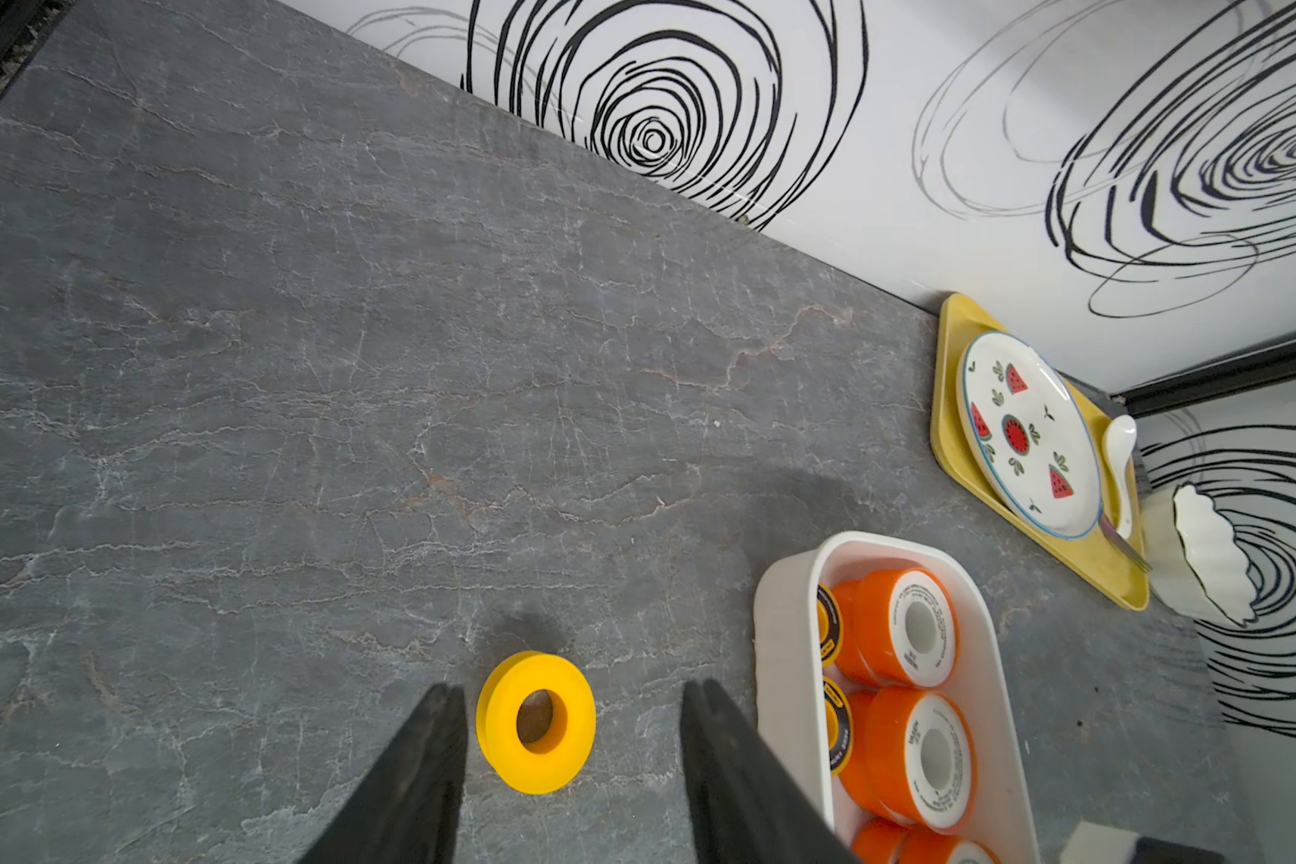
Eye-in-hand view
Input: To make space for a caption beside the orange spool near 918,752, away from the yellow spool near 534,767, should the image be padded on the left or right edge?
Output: right
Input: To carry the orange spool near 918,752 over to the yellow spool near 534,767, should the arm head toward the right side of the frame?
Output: no
